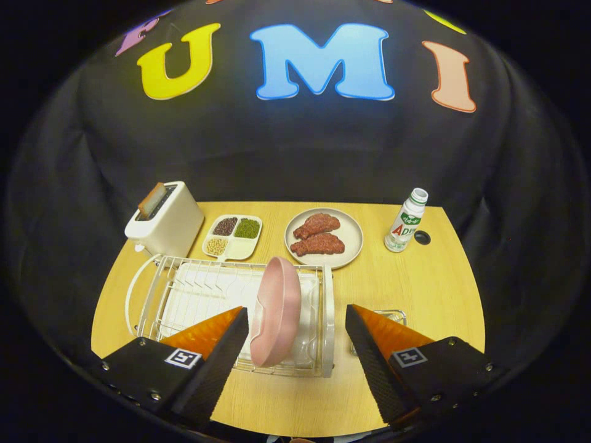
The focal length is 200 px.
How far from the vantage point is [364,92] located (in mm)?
387

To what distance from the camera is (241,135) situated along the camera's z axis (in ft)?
1.706

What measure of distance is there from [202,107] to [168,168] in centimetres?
29.1

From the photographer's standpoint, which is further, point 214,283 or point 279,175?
point 279,175

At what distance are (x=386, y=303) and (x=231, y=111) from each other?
67.6 cm

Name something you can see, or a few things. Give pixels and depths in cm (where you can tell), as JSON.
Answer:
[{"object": "pink plate", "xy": [276, 310]}, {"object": "white toaster", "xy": [166, 220], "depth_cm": 42.3}, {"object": "wooden table", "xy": [423, 289], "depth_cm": 38.5}, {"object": "white bottle", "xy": [406, 220], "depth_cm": 39.1}, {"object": "small wire basket", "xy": [393, 317]}, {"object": "white wire dish rack", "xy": [171, 295]}]

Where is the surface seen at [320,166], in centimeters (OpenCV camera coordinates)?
(7.3, -18.8, 57.7)

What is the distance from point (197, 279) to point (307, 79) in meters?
0.637

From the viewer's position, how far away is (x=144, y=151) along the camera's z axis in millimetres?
539

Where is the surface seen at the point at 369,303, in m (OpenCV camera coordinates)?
(0.159, 0.202, 0.379)

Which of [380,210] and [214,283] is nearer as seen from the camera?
[214,283]

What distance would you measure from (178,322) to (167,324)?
32 millimetres

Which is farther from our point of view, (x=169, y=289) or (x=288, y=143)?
(x=288, y=143)

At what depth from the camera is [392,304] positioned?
369 millimetres

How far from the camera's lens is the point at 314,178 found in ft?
1.996

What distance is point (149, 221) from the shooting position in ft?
1.277

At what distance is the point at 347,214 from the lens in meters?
0.559

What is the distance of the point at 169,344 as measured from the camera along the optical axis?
0.073m
